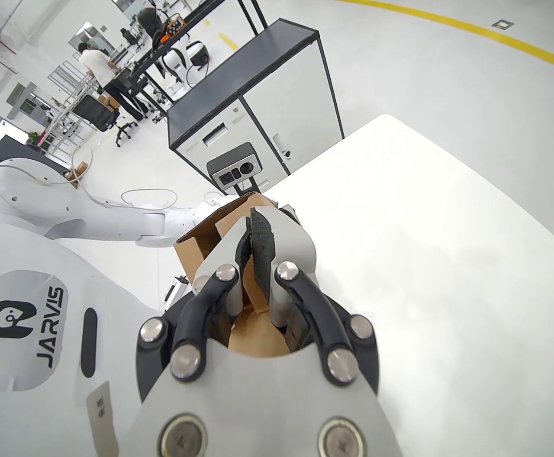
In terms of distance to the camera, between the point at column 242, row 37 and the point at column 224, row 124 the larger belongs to the point at column 242, row 37.
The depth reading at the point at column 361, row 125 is 1.62 meters.
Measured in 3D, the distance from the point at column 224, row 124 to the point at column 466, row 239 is 0.92 meters.
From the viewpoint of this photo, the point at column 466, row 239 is 0.47 meters away.
